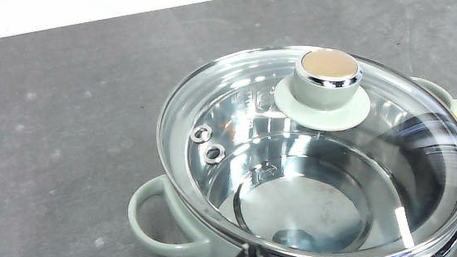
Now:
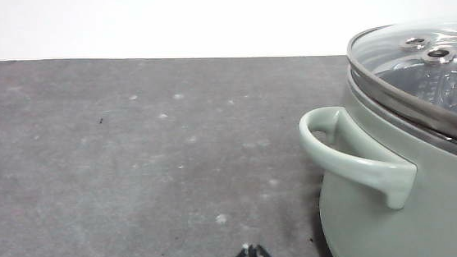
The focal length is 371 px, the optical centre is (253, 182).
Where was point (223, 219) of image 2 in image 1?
[101, 242]
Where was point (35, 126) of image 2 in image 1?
out of view
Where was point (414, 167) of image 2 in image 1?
[207, 240]
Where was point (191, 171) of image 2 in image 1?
[63, 194]
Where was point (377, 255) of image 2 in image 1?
out of view
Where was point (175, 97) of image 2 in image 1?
[27, 97]
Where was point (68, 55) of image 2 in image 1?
out of view
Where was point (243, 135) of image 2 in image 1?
[106, 137]
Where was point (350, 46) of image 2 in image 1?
[160, 120]
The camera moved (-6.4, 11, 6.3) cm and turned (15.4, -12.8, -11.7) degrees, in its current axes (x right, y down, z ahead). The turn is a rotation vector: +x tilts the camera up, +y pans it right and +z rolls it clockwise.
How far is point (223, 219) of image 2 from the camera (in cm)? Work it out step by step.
Match in image 1: (101, 242)
Lens distortion: small
Corrected for the turn = (101, 242) rotated by (-15.4, 12.8, 11.7) degrees = (165, 318)
Shift in y = 318 - 219 = 99 px
Pixels from centre = 318 - 182 = 136 px
Depth = (focal length × move down - pixels from centre × move ahead) / shift = (371 × 11 - 136 × 6.3) / 99 = (4081 - 856.8) / 99 = 3224.2 / 99 = 32.6 cm
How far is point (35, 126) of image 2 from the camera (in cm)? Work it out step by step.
Match in image 1: out of view, so can't triangulate
Depth ≈ 47.3 cm
